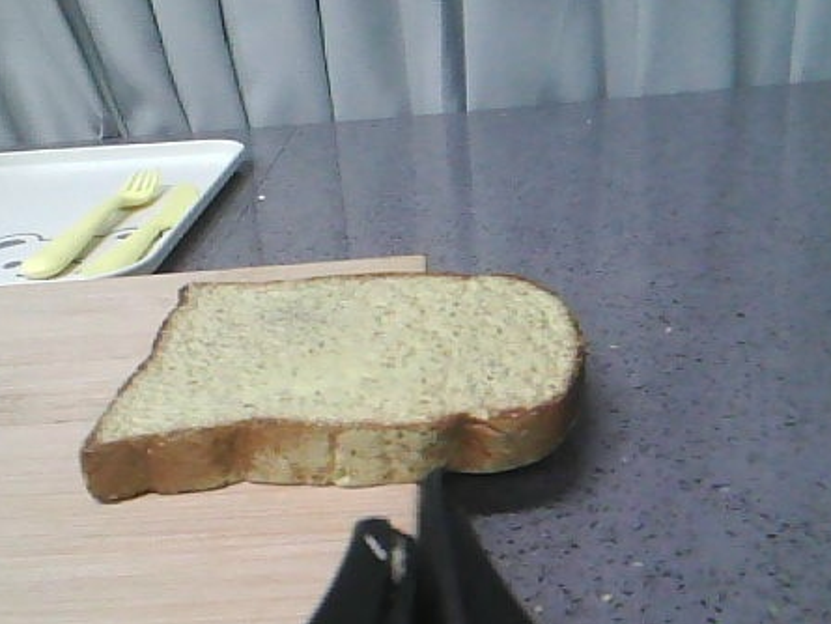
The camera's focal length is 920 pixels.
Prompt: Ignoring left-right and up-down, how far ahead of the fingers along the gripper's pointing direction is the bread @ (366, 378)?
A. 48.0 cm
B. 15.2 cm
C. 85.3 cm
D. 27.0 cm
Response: B

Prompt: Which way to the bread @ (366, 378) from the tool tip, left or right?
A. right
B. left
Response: B

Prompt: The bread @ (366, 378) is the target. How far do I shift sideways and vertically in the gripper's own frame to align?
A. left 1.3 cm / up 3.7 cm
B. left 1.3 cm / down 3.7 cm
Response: B

